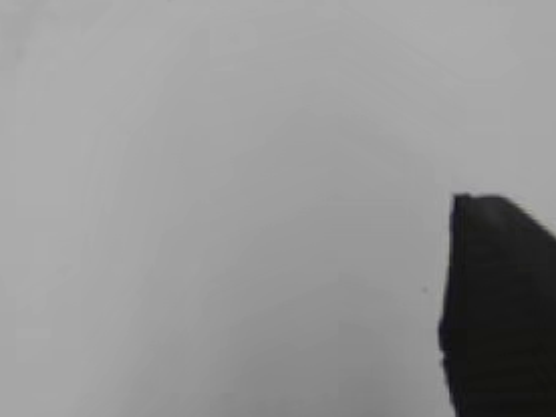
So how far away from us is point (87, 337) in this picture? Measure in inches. Estimated at 14.6 inches.
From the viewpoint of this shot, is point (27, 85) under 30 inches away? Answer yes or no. Yes.
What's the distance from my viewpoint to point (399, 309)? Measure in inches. The camera is 15.2 inches from point (399, 309).
